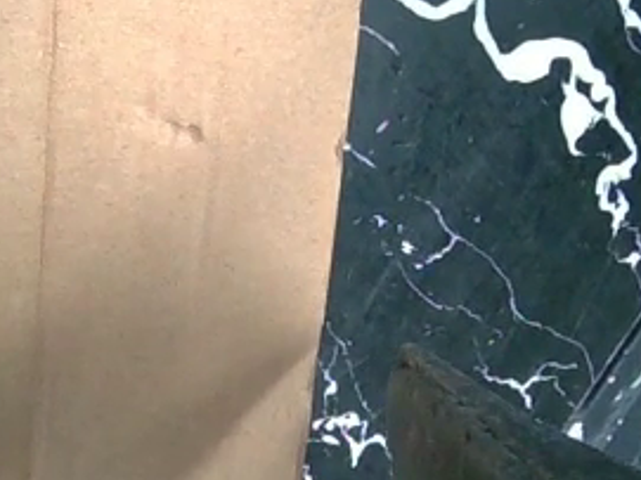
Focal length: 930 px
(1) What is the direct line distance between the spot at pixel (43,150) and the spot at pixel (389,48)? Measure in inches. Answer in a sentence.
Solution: As the crow flies, the spot at pixel (43,150) to the spot at pixel (389,48) is 4.8 in.
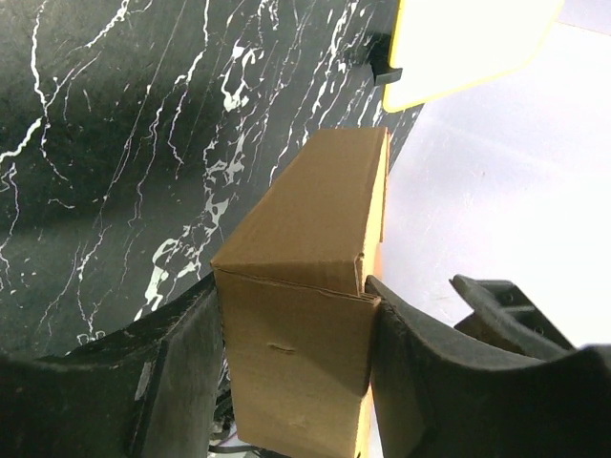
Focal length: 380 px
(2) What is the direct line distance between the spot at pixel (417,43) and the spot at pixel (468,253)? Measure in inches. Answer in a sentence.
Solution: As the crow flies, the spot at pixel (417,43) to the spot at pixel (468,253) is 18.3 in.
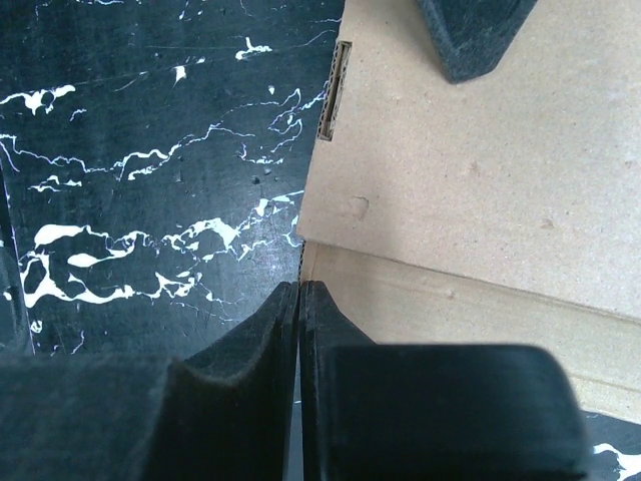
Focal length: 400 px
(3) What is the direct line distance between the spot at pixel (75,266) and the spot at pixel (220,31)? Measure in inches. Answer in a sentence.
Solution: As the crow flies, the spot at pixel (75,266) to the spot at pixel (220,31) is 5.1 in.
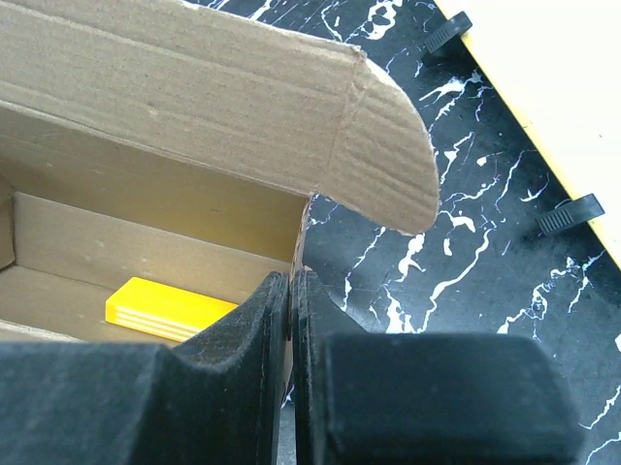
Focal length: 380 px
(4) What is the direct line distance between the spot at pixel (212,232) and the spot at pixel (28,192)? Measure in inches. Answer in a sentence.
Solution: As the crow flies, the spot at pixel (212,232) to the spot at pixel (28,192) is 4.2 in.
